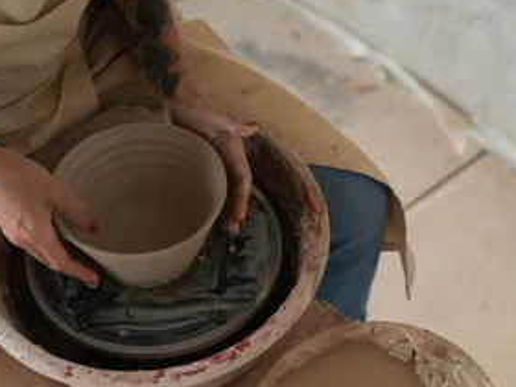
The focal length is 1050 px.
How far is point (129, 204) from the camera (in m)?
1.382
